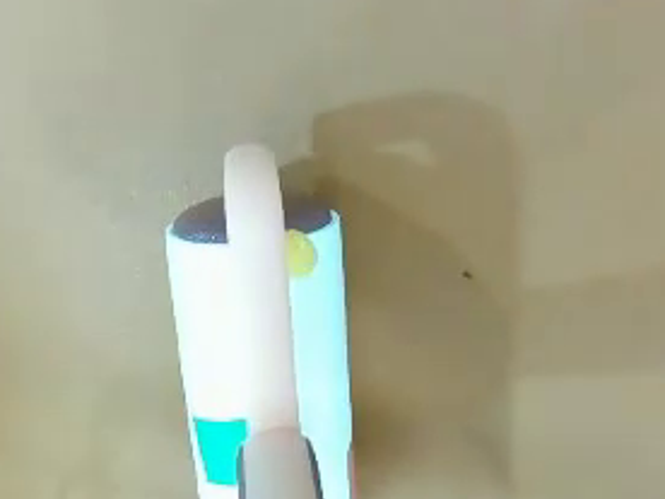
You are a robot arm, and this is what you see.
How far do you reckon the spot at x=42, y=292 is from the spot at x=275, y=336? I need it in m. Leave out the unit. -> 0.15
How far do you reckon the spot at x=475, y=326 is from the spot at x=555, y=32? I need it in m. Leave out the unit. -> 0.08
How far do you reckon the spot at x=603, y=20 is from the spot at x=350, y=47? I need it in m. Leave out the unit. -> 0.06
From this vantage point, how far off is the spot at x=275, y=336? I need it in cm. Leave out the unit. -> 16
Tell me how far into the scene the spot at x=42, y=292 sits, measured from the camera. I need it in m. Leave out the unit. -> 0.29
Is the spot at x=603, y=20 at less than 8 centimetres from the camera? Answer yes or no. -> No
